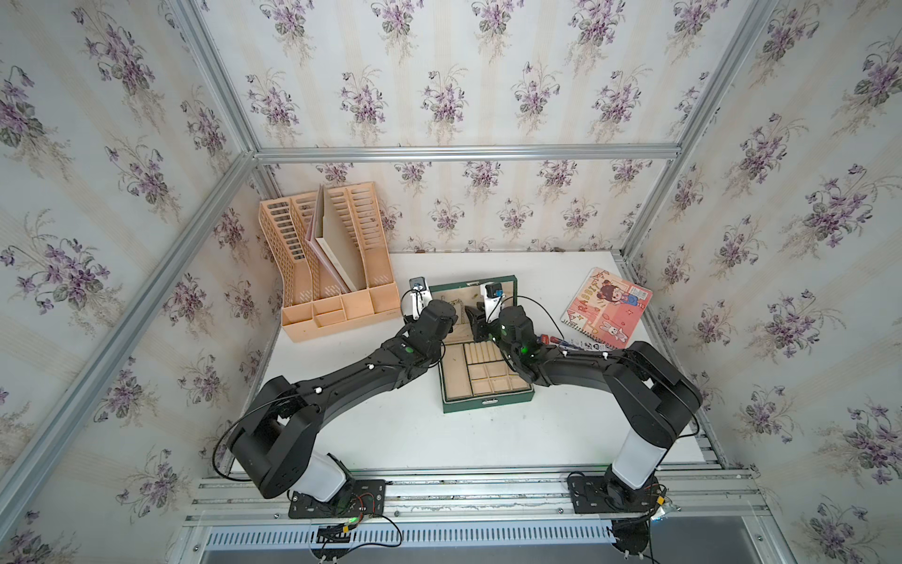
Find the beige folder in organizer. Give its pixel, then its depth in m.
(332, 233), 1.014 m
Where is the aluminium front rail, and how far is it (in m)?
(505, 498), 0.760 m
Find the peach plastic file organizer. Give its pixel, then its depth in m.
(325, 252), 0.877 m
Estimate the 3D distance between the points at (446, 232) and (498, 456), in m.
0.720
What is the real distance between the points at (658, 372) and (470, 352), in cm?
49.2
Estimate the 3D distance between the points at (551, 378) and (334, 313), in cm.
63.2
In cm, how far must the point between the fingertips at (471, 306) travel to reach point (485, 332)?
10.8
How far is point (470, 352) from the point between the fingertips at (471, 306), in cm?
12.5
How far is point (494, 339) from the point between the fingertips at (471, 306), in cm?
14.2
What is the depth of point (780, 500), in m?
0.717
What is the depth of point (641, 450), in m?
0.558
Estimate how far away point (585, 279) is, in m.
1.152
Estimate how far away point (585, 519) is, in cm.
72.4
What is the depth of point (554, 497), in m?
0.760
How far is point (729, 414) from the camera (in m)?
0.829
